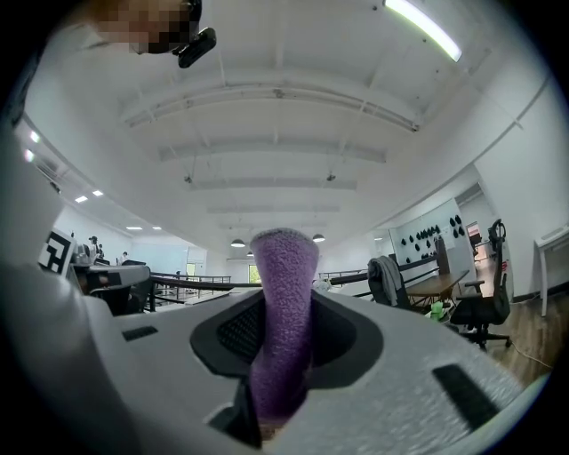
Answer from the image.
nearer to lens (the point at (171, 171) / the purple cloth at (283, 294)): the purple cloth at (283, 294)
nearer to lens (the point at (311, 133) / the point at (388, 178)): the point at (311, 133)
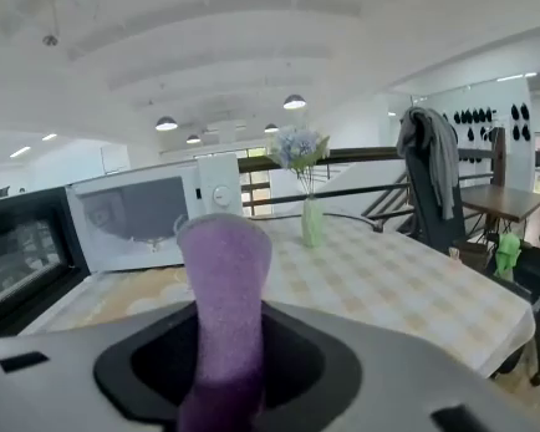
nearer to lens (the point at (87, 97) / the point at (173, 85)): the point at (87, 97)
nearer to lens (the point at (70, 291) / the cloth at (228, 295)): the cloth at (228, 295)
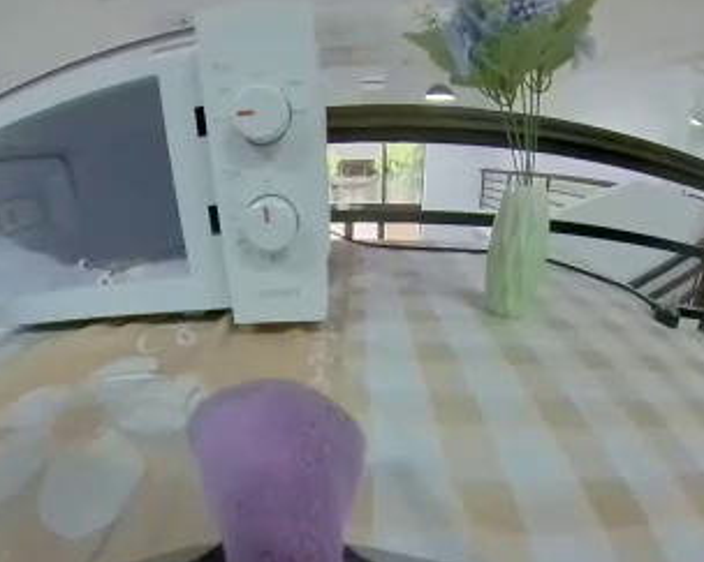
nearer to lens (the cloth at (274, 489) / the point at (496, 91)): the cloth at (274, 489)
nearer to lens (the point at (1, 313) / the point at (126, 211)): the point at (1, 313)
